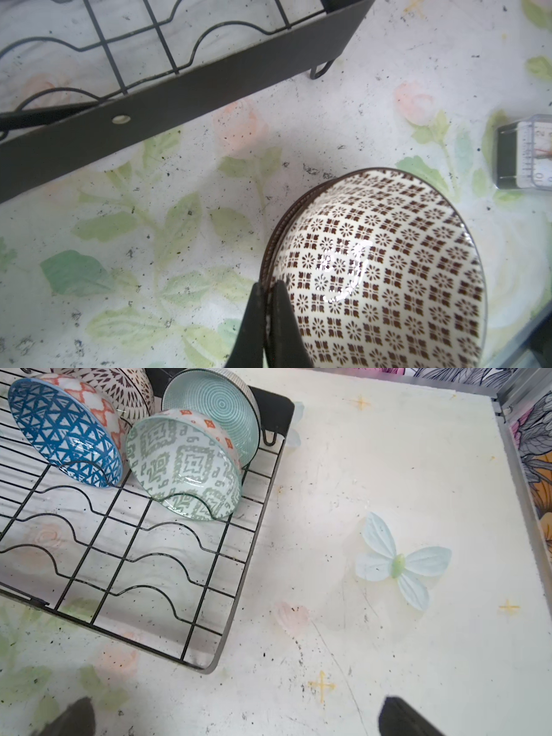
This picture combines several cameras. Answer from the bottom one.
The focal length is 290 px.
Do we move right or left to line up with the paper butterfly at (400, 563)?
right
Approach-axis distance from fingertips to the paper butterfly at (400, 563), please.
0.227 meters
